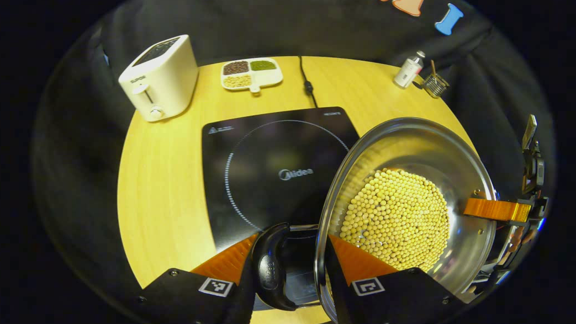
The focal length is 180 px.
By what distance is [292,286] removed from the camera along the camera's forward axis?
16.7 cm

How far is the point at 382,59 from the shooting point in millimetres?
528

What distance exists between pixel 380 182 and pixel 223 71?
47.2 cm

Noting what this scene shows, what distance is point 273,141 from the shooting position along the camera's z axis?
0.260 metres

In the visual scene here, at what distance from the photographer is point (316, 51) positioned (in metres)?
0.484

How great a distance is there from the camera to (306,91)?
393 mm

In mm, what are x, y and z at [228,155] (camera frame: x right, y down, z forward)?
(-85, -10, 243)

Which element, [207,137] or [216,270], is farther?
[207,137]

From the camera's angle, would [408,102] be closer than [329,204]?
No

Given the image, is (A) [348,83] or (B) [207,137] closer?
(B) [207,137]

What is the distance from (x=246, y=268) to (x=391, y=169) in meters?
0.177

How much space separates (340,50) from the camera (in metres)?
0.484

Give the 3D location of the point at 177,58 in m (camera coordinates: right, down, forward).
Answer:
(-0.221, -0.233, 0.239)

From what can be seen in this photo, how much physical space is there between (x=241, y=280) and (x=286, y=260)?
132 millimetres

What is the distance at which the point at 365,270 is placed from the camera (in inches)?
2.77

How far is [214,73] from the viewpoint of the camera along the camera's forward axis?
0.410m

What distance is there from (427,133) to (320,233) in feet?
0.515

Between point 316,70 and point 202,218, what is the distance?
0.513 metres

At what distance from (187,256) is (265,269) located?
199 millimetres

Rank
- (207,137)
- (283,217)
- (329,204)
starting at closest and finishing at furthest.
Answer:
(329,204) < (283,217) < (207,137)

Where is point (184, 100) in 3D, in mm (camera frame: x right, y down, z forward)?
(-226, -151, 315)

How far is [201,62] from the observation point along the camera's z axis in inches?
16.86

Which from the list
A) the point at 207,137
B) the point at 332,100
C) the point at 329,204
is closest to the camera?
the point at 329,204
